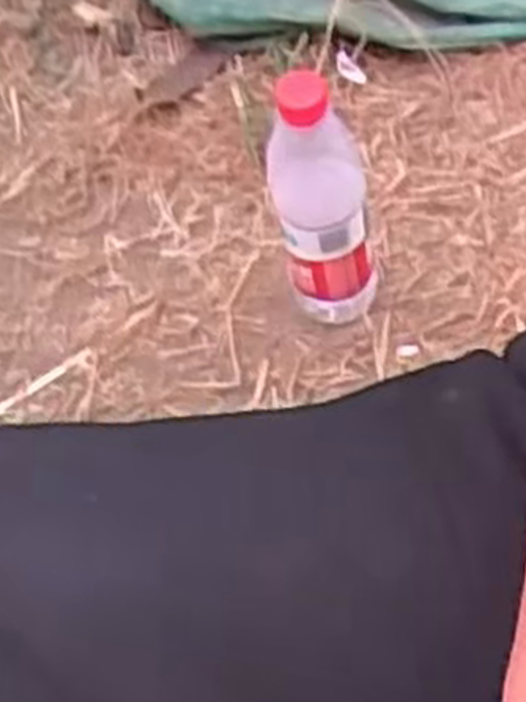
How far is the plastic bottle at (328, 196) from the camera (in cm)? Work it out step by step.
Opposite edges: (288, 71), (348, 322)
Real span ≈ 17.9 cm
Span in pixels = √((348 - 288)² + (322 - 71)²) = 258 px
Focal length ≈ 1230 px
Distance = focal length × real span / span in pixels = 1230 × 17.9 / 258 = 85.3 cm
